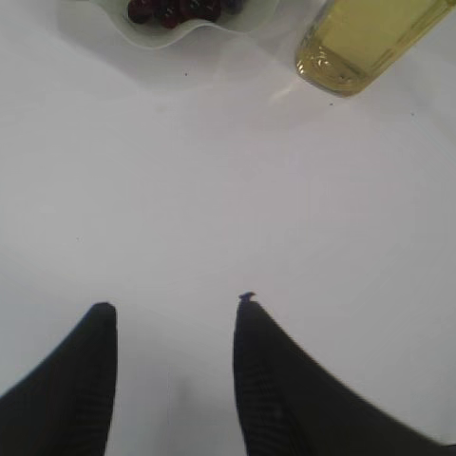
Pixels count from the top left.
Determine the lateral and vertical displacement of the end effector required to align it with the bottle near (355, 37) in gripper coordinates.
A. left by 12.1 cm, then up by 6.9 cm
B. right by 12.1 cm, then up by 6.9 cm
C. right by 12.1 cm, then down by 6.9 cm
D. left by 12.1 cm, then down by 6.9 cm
B.
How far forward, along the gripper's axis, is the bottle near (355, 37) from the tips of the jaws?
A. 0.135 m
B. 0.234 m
B.
